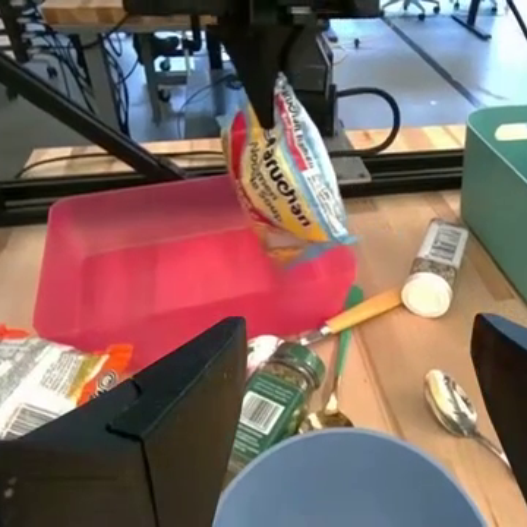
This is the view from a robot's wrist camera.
**Question:** Supposing the image were spun a quarter turn four times, would the spice jar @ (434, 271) lie to the right or left of the packet @ (280, 169)?
**Answer:** right

**Question:** Would the left arm have the shorter reach to the spice jar, if arms stood at the photo's left and right edges?
**Answer:** no

